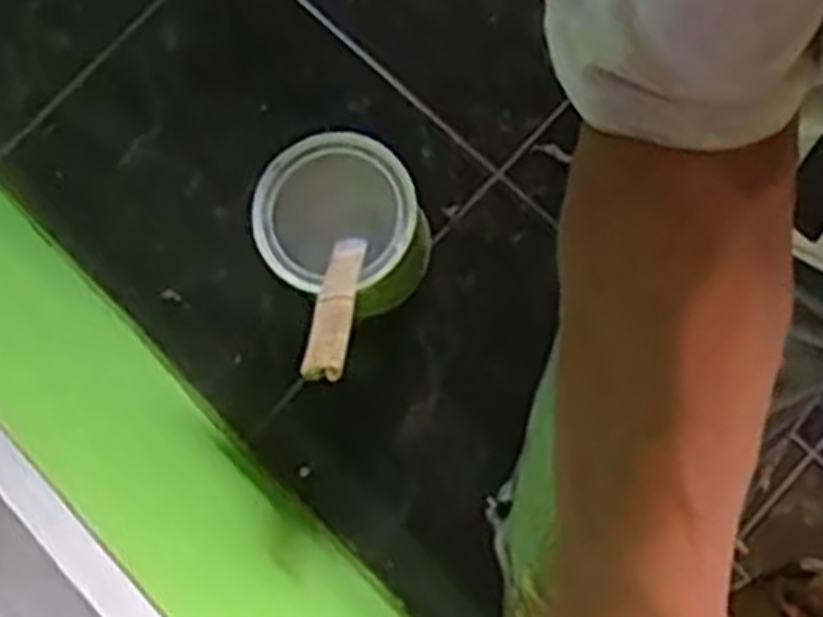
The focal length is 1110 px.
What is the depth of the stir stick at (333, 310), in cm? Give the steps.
Opposite edges: (351, 238), (318, 380)
Real size: about 8.8 cm
Size in pixels = sqrt((351 - 318)^2 + (380 - 238)^2) = 146 px
Distance from the camera = focal length * real size / size in pixels = 1110 * 8.8 / 146 = 66.9 cm
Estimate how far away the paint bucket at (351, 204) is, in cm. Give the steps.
Opposite edges: (357, 132), (357, 319)
Real size: about 12.9 cm
Size in pixels = 319 - 132 = 187 px
Distance from the camera = focal length * real size / size in pixels = 1110 * 12.9 / 187 = 76.6 cm
